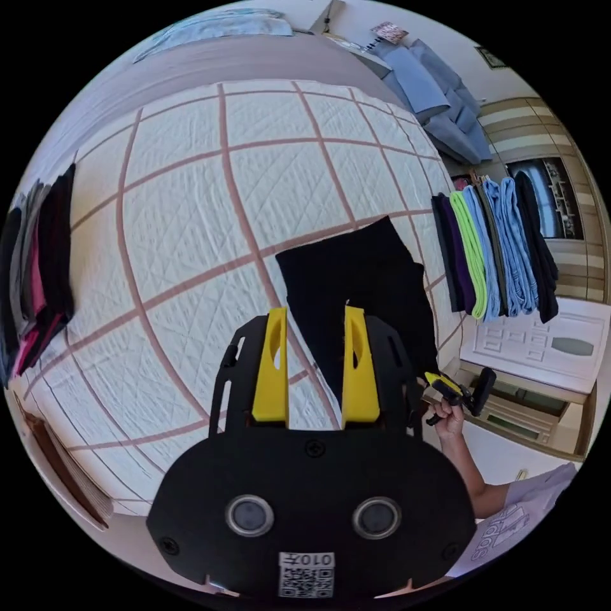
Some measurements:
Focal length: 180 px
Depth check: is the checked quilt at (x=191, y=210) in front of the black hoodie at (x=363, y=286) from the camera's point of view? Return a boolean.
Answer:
true
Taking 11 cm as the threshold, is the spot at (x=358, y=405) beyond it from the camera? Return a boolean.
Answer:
false
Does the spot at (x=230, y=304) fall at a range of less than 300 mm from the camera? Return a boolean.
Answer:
true
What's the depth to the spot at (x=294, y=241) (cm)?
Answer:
23.4 cm
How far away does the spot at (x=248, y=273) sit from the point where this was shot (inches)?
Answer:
8.4 in
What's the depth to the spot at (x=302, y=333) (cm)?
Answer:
24.5 cm
